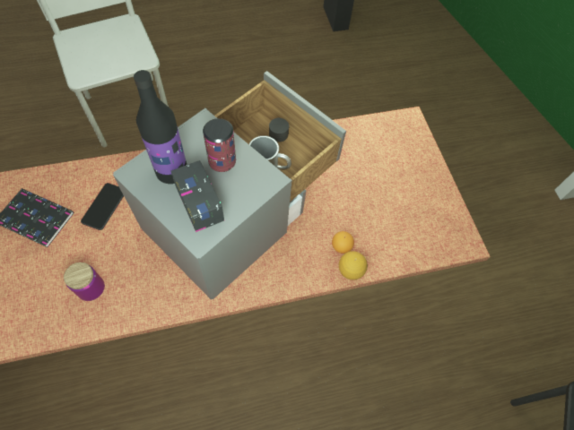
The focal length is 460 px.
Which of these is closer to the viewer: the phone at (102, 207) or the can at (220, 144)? can
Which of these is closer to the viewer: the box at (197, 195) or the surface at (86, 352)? box at (197, 195)
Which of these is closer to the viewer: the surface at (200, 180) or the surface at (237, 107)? surface at (200, 180)
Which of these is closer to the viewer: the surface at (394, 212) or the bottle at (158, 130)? bottle at (158, 130)
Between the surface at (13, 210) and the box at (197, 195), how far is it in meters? 0.68
